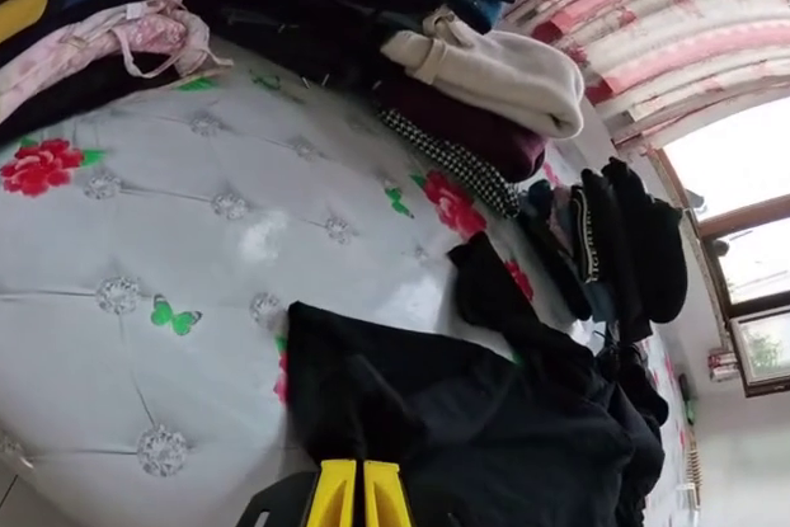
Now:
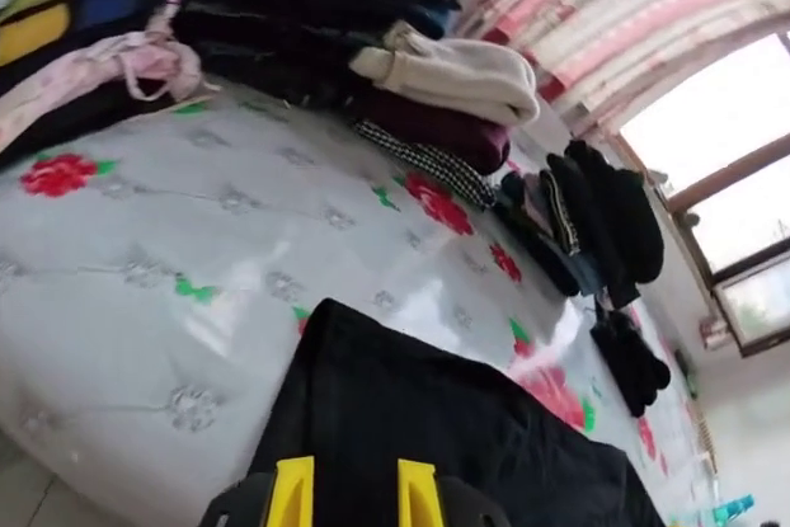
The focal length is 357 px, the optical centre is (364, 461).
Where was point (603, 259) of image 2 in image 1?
[621, 292]
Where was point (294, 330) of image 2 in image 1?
[273, 363]
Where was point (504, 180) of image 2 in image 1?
[533, 188]
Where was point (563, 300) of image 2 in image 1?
[573, 321]
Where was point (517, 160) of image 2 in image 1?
[552, 161]
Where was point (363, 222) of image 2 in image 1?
[369, 231]
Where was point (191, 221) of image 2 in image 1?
[177, 228]
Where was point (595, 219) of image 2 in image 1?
[620, 249]
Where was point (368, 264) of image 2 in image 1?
[366, 283]
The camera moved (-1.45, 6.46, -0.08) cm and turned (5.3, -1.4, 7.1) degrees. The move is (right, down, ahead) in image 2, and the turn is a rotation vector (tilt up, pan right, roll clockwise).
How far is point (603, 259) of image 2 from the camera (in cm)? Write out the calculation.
In image 1: (621, 292)
Lens distortion: too large to triangulate
Depth by eye ≈ 49.8 cm
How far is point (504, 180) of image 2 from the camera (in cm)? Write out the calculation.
In image 1: (533, 188)
Lens distortion: too large to triangulate
Depth by eye ≈ 56.2 cm
